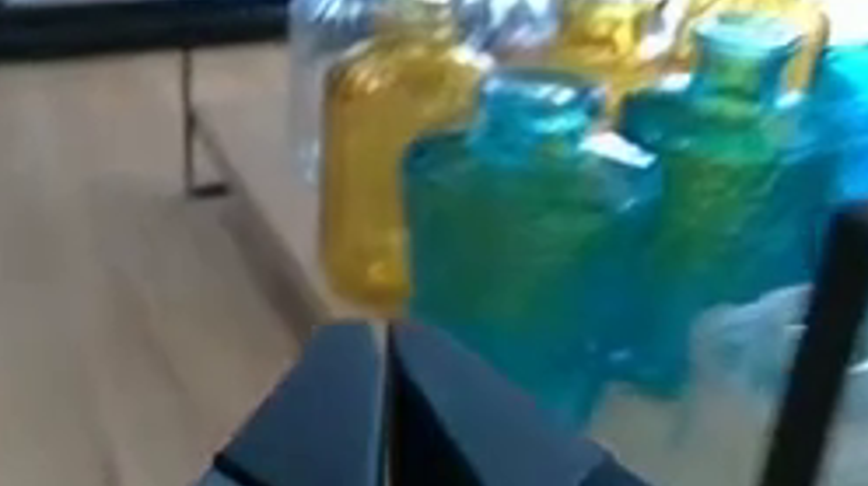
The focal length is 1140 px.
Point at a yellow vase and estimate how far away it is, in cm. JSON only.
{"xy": [407, 78], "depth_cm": 36.2}
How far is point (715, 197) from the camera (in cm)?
31.0
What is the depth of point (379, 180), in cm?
37.1
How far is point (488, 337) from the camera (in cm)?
30.6
